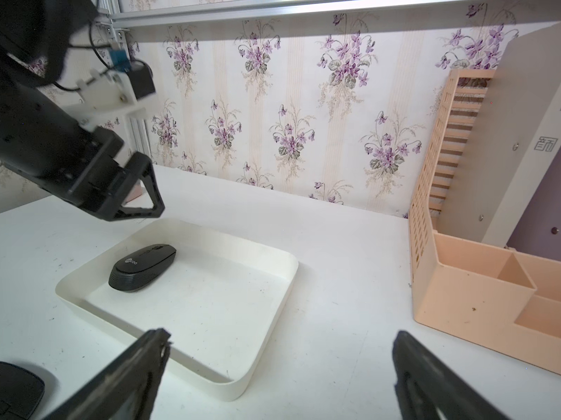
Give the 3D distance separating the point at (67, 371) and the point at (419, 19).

approx. 70.7 cm

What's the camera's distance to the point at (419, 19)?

approx. 43.8 cm

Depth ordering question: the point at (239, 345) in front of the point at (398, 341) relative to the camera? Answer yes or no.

no

